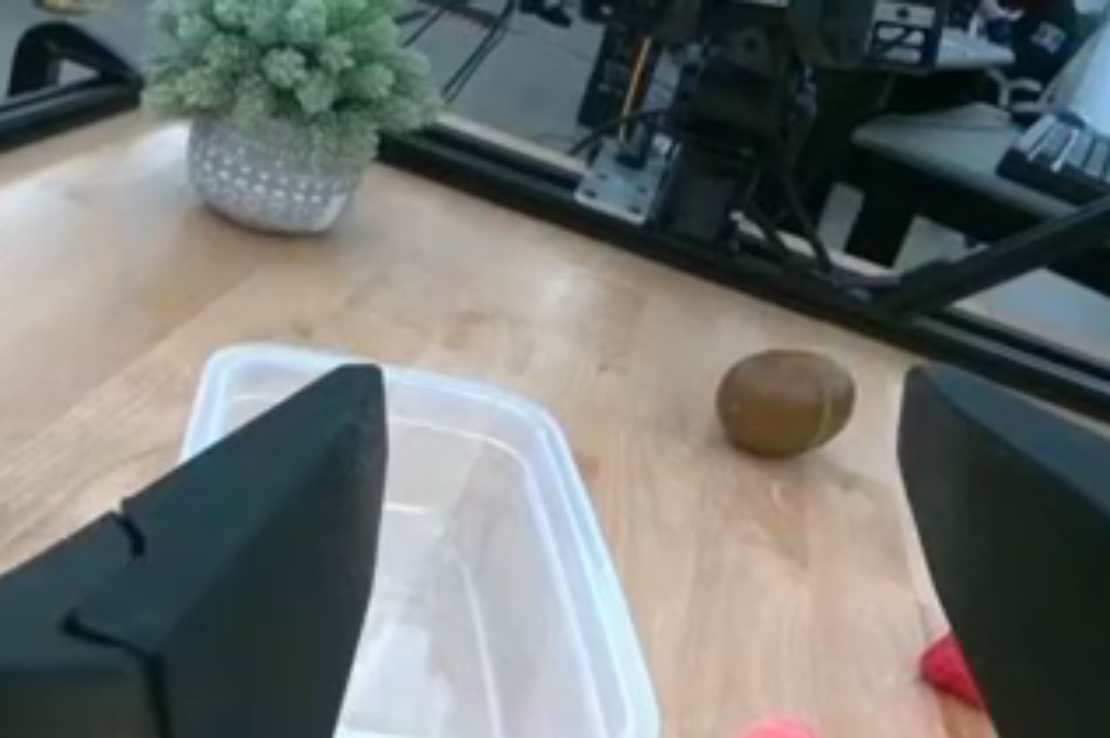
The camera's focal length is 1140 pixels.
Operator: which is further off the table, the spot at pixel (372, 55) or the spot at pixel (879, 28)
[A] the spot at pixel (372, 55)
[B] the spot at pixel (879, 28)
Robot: B
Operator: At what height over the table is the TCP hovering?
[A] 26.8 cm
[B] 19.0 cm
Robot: B
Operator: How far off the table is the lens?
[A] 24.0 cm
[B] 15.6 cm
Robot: A
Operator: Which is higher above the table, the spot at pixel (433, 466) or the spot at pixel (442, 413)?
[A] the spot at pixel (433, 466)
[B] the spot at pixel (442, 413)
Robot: B
